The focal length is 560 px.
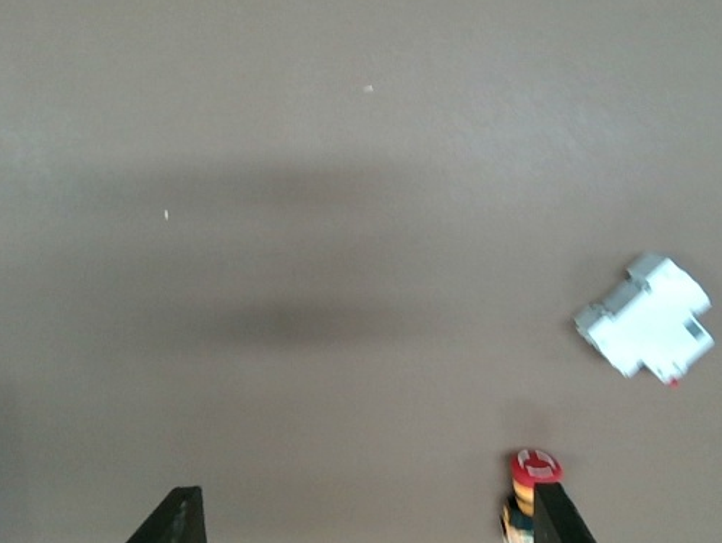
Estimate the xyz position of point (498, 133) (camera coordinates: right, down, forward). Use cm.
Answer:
(9.5, -9.4, 38.0)

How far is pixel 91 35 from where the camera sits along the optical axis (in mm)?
390

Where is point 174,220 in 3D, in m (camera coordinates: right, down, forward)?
(-0.131, -0.036, 0.410)

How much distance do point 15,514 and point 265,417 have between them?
0.737 feet

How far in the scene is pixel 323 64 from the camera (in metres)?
0.38

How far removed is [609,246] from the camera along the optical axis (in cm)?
38.9

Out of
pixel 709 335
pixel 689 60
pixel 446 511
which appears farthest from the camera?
pixel 446 511

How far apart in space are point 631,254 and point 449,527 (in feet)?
0.84

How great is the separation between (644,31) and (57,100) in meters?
0.40

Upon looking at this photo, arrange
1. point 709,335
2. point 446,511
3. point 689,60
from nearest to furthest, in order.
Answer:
point 689,60
point 709,335
point 446,511

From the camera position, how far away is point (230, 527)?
1.487 ft

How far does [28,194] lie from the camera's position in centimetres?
41.4

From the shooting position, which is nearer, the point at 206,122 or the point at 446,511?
the point at 206,122

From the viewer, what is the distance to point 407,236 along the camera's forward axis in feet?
1.31

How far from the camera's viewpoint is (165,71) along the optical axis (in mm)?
391

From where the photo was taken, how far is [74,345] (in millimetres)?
433

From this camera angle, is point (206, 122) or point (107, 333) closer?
point (206, 122)

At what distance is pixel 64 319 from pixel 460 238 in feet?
0.98

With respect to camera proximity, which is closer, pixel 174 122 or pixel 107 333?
pixel 174 122

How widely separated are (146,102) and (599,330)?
346mm

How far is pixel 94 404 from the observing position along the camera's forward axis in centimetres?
44.1

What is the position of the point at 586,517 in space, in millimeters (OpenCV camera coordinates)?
(182, 198, 429)

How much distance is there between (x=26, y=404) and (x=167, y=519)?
382 mm
